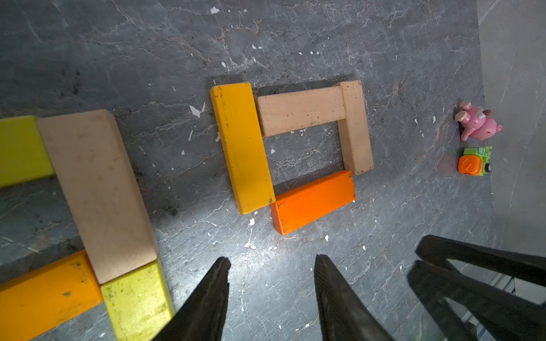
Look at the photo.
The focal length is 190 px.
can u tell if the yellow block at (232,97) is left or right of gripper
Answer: left
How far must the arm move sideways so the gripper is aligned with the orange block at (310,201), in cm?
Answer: 3.4 cm right
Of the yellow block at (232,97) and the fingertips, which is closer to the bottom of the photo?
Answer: the fingertips
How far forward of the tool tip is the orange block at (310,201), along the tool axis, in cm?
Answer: around 7.5 cm
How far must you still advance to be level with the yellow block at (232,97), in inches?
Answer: around 3.2 in
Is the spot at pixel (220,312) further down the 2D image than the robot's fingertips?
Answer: yep
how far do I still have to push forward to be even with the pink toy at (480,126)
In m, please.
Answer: around 0.229 m
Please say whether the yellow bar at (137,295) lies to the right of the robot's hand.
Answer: nope
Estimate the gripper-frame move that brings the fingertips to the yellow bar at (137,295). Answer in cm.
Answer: 8.1 cm left, 3.1 cm down, 0.7 cm forward
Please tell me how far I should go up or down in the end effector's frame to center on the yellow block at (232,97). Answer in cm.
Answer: 6.5 cm up
